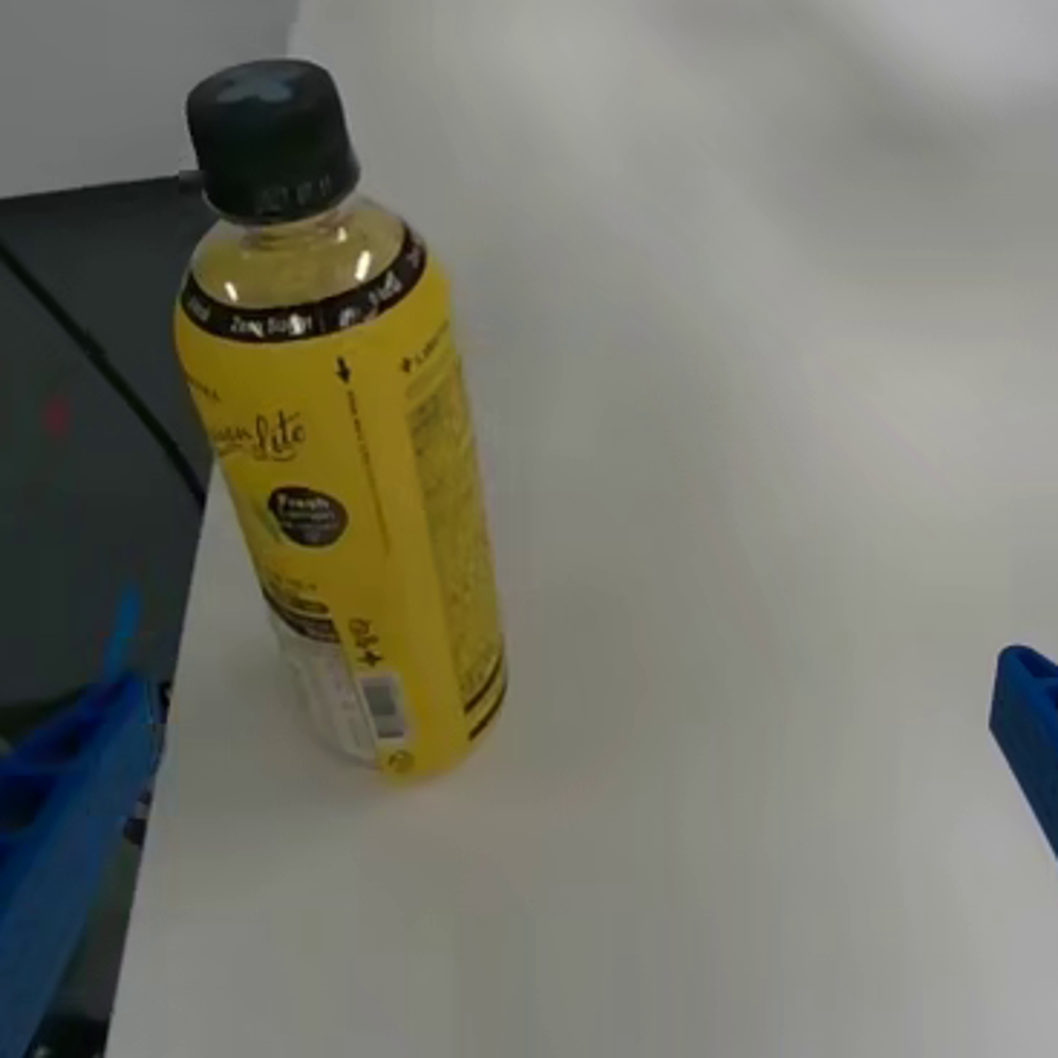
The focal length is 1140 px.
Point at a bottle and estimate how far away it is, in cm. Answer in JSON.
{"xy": [338, 428], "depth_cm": 24.0}
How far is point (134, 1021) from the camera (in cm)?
27.8
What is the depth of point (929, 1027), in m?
0.28
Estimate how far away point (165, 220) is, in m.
1.95
